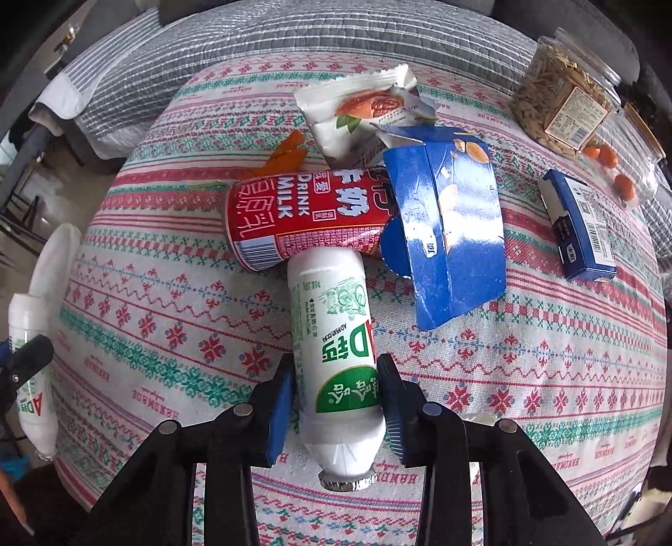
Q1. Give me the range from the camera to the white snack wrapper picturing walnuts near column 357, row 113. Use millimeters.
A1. Roughly 86 millimeters.

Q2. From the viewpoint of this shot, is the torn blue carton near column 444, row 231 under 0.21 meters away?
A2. Yes.

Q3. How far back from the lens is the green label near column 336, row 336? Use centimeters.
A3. Roughly 10.1 centimeters.

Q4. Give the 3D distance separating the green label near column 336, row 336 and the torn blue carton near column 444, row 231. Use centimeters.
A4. Roughly 6.7 centimeters.

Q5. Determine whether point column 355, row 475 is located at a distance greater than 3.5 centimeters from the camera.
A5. Yes.

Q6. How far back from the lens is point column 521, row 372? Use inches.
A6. Roughly 4.8 inches.

